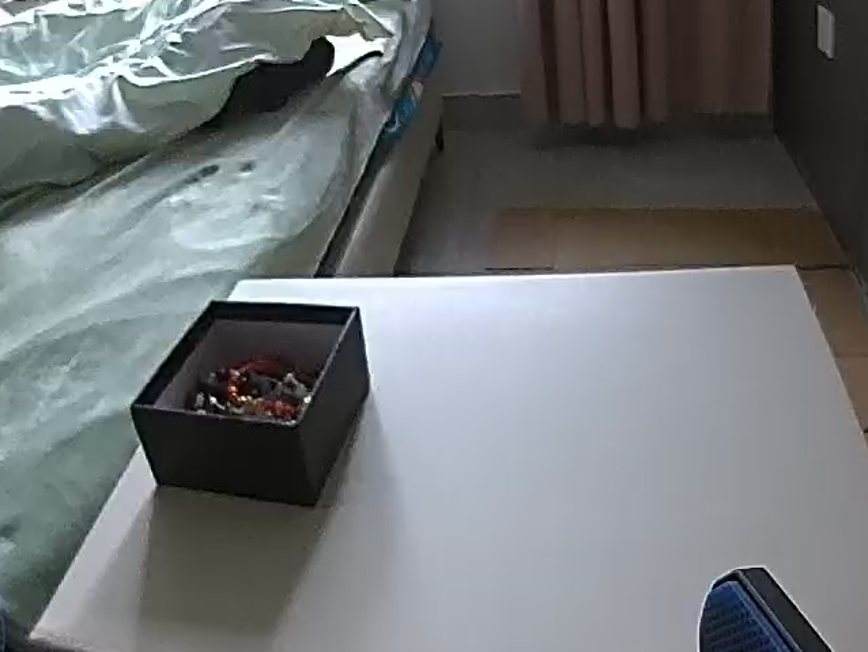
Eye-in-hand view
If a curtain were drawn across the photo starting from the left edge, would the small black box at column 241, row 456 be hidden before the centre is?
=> Yes
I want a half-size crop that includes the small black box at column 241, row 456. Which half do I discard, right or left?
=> Right
